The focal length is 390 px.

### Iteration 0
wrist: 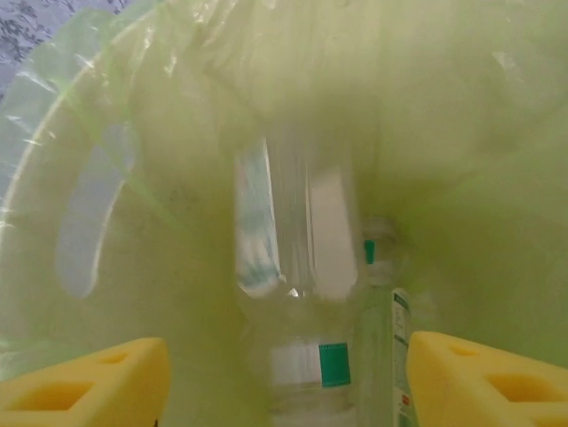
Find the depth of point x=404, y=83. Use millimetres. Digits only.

244

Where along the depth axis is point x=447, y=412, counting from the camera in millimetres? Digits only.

74

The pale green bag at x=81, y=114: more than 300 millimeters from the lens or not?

No

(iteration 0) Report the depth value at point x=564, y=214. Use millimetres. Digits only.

209

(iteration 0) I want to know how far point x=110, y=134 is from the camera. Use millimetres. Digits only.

180


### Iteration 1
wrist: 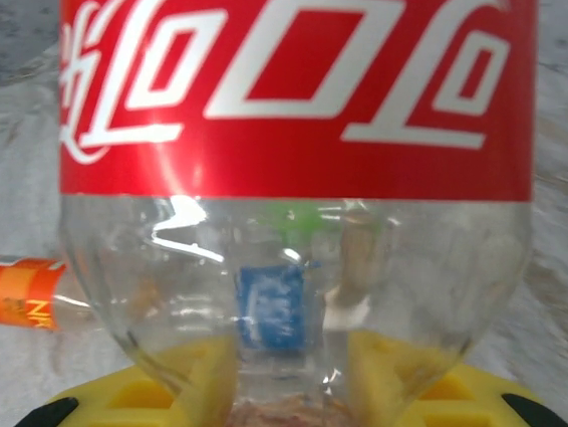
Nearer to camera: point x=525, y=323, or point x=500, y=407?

point x=500, y=407

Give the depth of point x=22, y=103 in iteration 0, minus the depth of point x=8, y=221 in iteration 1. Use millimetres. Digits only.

-263

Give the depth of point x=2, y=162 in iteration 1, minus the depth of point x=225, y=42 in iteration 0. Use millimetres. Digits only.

251


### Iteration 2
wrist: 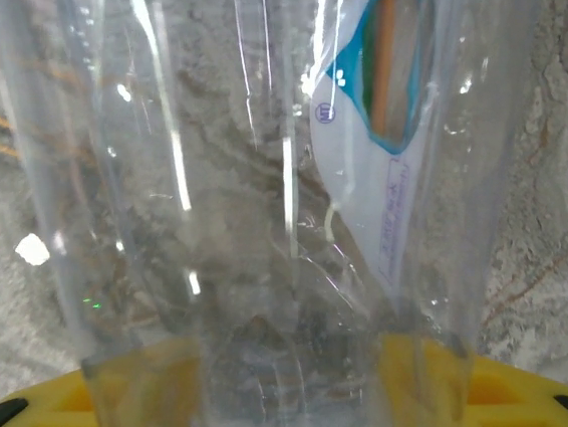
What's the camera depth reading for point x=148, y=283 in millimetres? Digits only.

95

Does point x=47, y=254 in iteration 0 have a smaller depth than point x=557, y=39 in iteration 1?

Yes


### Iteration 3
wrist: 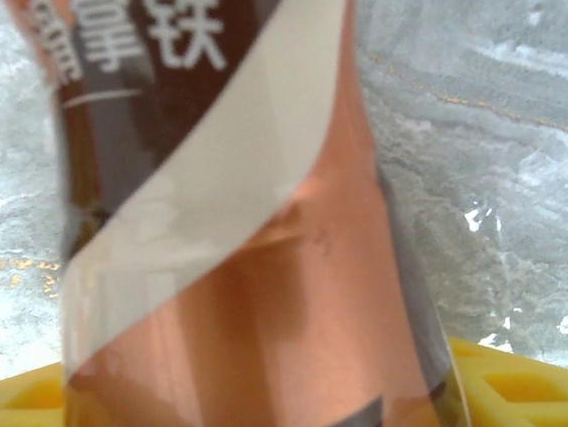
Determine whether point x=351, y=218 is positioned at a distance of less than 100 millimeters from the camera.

Yes

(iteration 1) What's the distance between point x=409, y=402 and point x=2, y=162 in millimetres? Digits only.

545

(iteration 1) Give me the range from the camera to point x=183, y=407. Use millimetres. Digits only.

62


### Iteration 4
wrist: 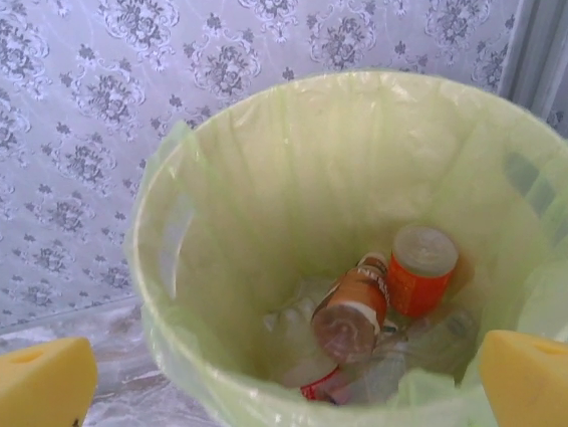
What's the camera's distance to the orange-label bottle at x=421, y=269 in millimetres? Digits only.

350

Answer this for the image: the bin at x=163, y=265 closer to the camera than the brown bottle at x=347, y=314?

Yes

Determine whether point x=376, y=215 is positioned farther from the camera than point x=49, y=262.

No

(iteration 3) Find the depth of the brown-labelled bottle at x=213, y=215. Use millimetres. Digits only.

56

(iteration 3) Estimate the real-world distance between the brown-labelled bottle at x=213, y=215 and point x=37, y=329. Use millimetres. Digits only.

62


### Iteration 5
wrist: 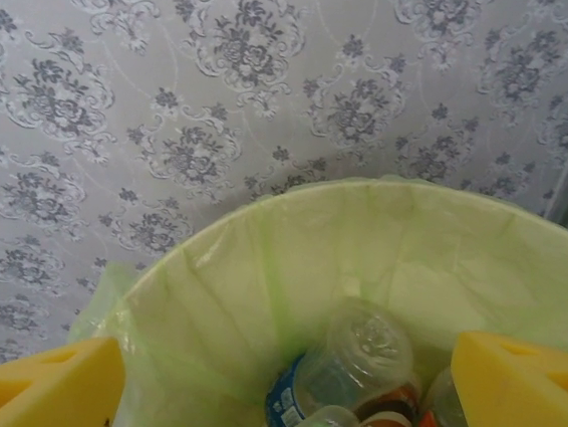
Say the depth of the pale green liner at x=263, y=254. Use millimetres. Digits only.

235

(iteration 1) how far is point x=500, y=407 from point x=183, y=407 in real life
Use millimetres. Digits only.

50

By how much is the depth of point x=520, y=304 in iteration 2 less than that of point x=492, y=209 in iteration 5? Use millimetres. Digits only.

59

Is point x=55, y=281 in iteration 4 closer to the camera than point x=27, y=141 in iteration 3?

No

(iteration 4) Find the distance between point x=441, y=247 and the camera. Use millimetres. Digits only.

359

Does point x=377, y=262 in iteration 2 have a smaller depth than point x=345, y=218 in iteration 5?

Yes

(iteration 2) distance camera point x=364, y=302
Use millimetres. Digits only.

111

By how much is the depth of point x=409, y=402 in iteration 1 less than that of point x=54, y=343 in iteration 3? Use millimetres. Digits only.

30

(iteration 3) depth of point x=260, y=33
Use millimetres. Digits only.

58

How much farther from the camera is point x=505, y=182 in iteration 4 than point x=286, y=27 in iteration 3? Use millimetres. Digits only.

215

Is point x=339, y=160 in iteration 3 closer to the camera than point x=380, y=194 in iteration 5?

Yes

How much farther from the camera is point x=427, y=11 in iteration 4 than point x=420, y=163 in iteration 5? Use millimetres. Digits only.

60

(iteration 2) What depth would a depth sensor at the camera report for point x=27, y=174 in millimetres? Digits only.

79

